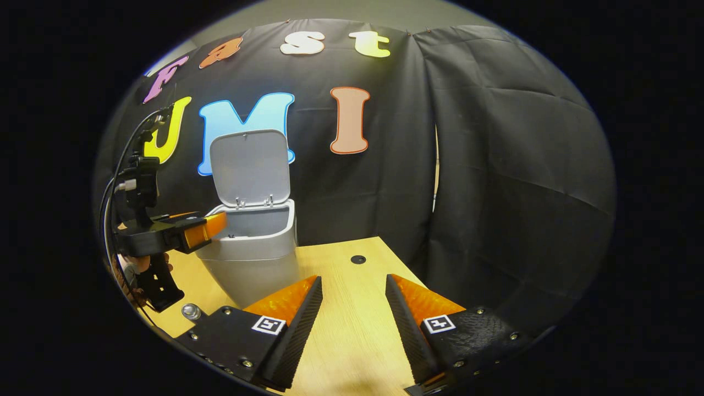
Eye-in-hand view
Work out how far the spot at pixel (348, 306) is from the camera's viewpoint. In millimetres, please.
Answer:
The depth is 379 millimetres.
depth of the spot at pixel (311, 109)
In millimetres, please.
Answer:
Roughly 491 millimetres from the viewpoint.
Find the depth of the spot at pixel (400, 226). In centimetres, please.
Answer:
Roughly 72.8 centimetres.
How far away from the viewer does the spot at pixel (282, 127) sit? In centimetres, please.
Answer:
About 47.5 centimetres.
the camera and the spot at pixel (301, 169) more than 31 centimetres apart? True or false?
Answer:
True
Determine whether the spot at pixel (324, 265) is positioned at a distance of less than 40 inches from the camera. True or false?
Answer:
True
